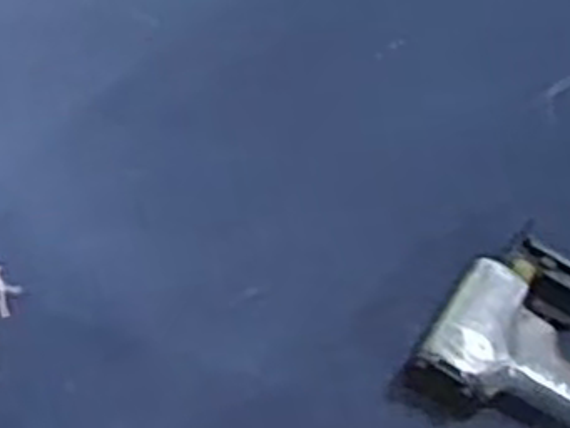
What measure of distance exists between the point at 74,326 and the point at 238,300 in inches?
4.19

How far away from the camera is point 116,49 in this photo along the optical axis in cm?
89.2

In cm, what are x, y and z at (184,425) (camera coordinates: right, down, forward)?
(-6.2, 12.9, 74.5)

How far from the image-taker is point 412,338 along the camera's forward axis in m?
0.784

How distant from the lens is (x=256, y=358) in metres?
0.770

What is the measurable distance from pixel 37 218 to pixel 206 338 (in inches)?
6.02

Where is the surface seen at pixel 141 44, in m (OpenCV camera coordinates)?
(-0.106, -0.125, 0.890)

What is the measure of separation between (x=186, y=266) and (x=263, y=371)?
88 millimetres

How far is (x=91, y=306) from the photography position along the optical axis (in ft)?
2.563

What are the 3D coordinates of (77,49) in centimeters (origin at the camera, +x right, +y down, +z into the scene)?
(-15.4, -12.3, 89.9)

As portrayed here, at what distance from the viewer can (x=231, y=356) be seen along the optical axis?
76.8 centimetres

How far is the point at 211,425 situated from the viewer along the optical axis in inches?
29.38

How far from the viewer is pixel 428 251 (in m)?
0.820

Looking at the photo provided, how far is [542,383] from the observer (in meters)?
0.754

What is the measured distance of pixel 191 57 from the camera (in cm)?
89.2
